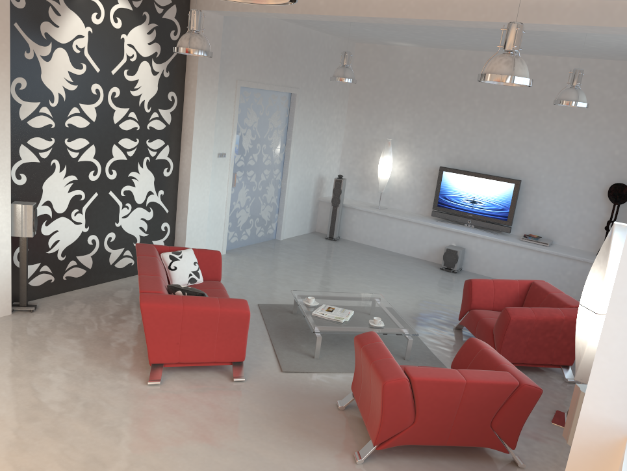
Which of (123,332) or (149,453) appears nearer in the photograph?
(149,453)

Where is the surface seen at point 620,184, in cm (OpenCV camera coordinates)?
(449, -75, 847)

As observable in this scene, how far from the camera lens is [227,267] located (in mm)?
8086

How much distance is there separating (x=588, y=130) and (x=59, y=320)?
778cm

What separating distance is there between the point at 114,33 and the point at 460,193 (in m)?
5.99

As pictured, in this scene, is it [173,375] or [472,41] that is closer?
[173,375]

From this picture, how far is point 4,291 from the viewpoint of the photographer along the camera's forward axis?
5622 mm

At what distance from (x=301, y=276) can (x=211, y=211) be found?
1599 millimetres

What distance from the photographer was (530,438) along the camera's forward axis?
4.67 meters

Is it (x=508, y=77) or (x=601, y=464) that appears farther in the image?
(x=508, y=77)

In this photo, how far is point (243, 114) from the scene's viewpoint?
8.53 m

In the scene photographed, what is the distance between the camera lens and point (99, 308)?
6.16 meters

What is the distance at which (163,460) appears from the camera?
12.5 feet

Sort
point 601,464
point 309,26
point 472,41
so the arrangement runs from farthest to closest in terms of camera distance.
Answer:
point 309,26 → point 472,41 → point 601,464

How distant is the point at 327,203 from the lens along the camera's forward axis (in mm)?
10731

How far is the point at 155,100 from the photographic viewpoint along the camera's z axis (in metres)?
6.95

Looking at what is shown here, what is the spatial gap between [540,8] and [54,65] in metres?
4.61

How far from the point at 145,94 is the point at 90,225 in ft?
5.45

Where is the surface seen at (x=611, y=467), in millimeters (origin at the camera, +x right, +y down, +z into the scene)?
(1322, 1029, 2557)

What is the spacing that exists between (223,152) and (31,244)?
3.05m

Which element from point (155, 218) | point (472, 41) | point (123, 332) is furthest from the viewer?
point (472, 41)

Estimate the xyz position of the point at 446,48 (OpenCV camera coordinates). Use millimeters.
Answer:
(2222, -3130, 9698)

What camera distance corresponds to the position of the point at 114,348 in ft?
17.4
